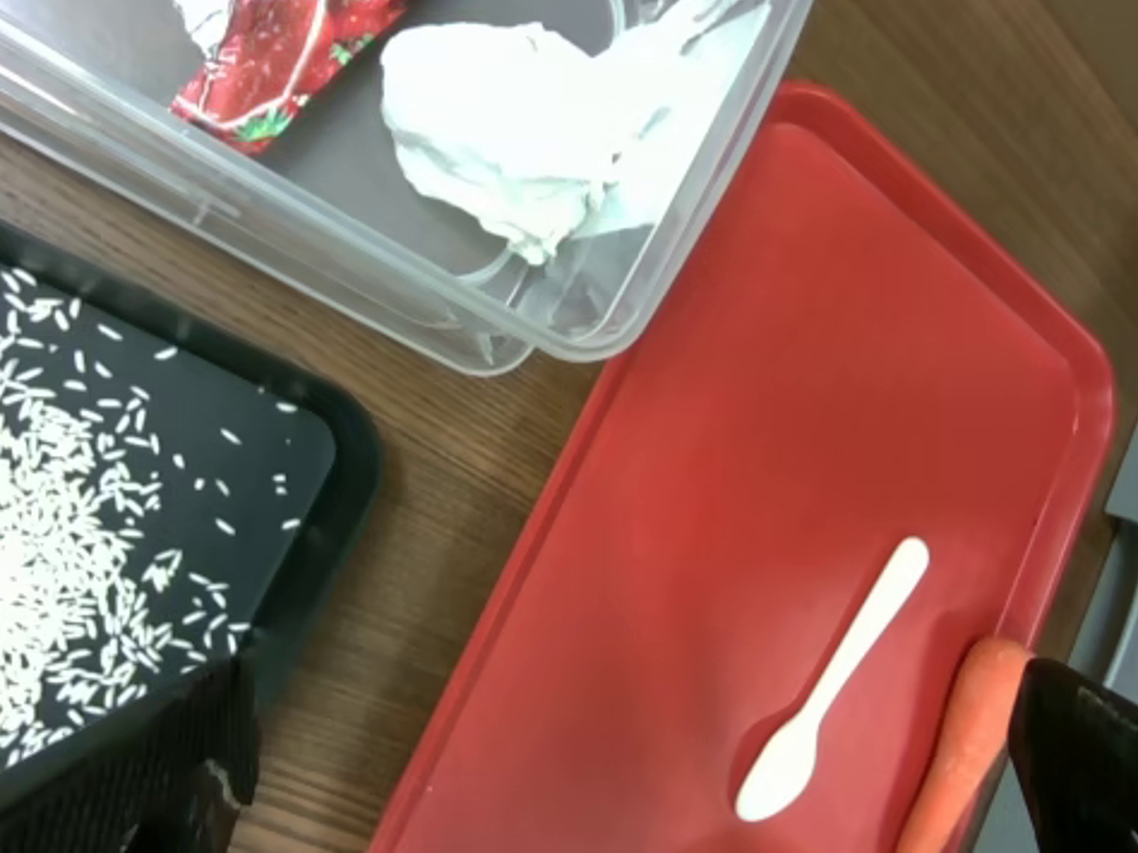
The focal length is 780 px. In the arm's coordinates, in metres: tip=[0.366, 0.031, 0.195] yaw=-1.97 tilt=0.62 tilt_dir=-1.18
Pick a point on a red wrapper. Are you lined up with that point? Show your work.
Red wrapper: at (298, 27)
Going straight down, the gripper lands at: (380, 499)
Error right in the image ≈ -0.028 m
Error up in the image ≈ 0.153 m
Image right, in the arm's axes = (cos(yaw), sin(yaw)) = (cos(-1.97), sin(-1.97)) = (-0.389, -0.921)
Image up, in the arm's axes = (-sin(yaw), cos(yaw)) = (0.921, -0.389)
Move = error right × image right + error up × image up = -0.028 × (-0.389, -0.921) + 0.153 × (0.921, -0.389) = (0.152, -0.034) m
Target = tip + move = (0.366, 0.031) + (0.152, -0.034) = (0.518, -0.003) m
Distance to move = √(0.152² + (-0.034)²) = 0.156 m
Lined up (within 0.02 m)? 0.156 ≥ 0.02, so no
